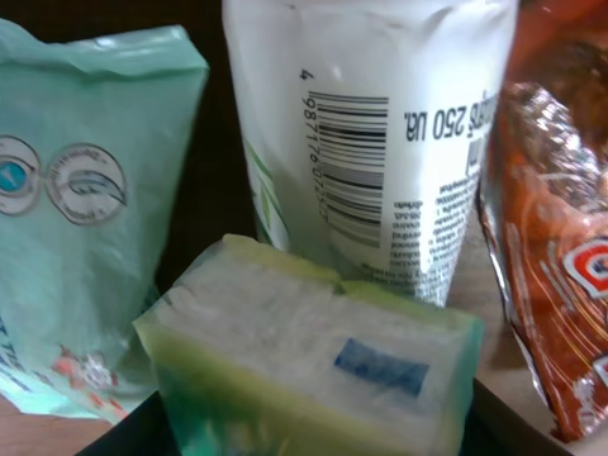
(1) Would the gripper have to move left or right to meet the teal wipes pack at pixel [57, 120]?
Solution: Left
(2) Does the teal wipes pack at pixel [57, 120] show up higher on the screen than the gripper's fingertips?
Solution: Yes
